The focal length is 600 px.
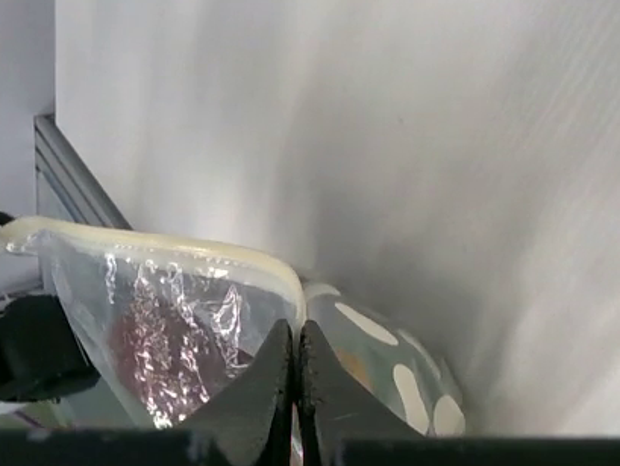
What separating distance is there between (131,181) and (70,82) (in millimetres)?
149

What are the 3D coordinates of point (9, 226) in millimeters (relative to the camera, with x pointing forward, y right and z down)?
(275, -141, -3)

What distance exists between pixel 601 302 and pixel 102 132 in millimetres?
477

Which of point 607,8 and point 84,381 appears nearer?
point 607,8

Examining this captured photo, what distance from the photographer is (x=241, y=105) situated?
387 mm

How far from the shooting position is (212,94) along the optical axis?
40.9 centimetres

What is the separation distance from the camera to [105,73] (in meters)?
0.534

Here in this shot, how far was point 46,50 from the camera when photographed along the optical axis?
69.1cm

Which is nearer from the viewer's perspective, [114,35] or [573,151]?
[573,151]

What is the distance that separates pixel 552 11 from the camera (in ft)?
0.739

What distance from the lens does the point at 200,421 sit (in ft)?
0.297

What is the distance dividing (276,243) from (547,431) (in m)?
0.201

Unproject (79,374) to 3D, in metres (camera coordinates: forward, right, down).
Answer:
(0.510, -0.203, 0.124)

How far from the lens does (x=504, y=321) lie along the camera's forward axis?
0.888 ft

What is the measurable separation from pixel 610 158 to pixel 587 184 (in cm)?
1.3

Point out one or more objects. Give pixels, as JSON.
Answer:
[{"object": "bag", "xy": [170, 324]}, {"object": "cream-coloured zipper strip", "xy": [155, 243]}]

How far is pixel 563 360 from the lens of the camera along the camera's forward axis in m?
0.252

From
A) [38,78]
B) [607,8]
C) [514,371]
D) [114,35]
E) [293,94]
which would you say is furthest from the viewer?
[38,78]
